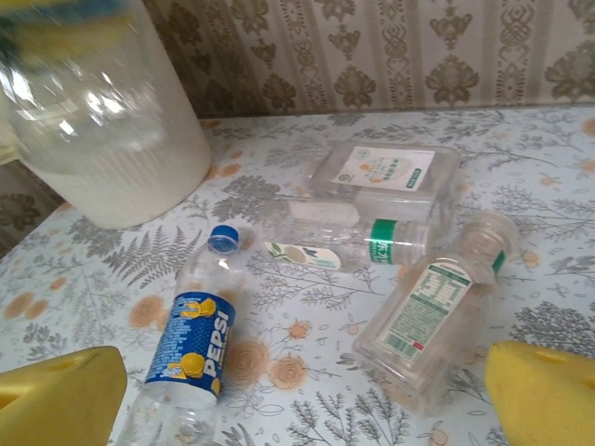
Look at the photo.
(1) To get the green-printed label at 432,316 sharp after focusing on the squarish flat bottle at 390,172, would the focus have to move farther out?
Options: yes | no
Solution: no
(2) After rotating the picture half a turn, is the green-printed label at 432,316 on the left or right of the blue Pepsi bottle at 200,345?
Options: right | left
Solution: left
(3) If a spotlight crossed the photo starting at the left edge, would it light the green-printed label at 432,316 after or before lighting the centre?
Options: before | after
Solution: after
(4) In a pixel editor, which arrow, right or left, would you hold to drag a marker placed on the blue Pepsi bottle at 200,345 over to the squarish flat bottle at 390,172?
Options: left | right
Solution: right
